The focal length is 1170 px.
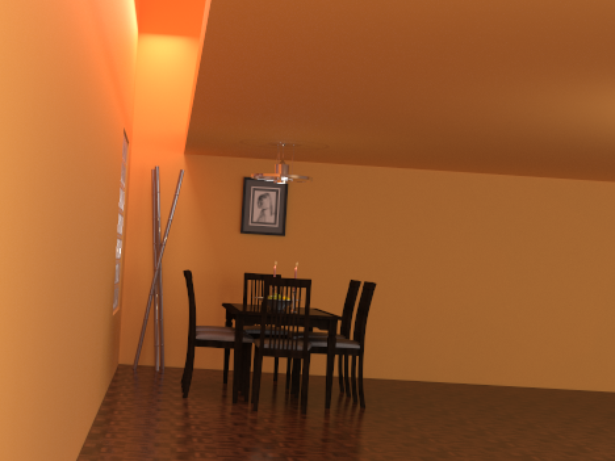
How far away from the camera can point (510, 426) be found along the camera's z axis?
6.99m

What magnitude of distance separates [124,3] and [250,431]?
255 cm

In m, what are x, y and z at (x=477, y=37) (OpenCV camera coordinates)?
(0.59, -0.68, 4.19)

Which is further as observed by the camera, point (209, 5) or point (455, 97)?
point (455, 97)

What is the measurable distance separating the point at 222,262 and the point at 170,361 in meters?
0.91

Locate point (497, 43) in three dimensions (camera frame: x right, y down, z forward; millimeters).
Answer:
(677, -668, 4287)

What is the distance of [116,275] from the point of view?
811 centimetres

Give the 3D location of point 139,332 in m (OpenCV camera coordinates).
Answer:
(-1.34, 0.82, 9.26)

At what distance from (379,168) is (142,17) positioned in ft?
7.39

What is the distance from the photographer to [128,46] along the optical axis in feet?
24.7

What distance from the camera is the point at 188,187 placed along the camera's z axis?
30.6 feet

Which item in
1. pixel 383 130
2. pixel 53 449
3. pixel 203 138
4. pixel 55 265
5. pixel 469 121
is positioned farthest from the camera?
pixel 203 138

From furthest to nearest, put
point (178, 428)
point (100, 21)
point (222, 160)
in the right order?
point (222, 160)
point (178, 428)
point (100, 21)

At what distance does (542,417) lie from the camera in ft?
24.9

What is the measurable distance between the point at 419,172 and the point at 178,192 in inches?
78.5

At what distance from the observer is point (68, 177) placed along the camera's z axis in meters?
3.70

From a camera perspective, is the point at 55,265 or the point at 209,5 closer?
the point at 55,265

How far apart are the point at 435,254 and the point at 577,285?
1199 mm

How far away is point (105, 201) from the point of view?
5939mm

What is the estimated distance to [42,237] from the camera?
301 cm

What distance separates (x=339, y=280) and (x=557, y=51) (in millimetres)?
5235

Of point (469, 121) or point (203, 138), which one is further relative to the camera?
point (203, 138)

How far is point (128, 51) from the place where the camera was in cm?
758
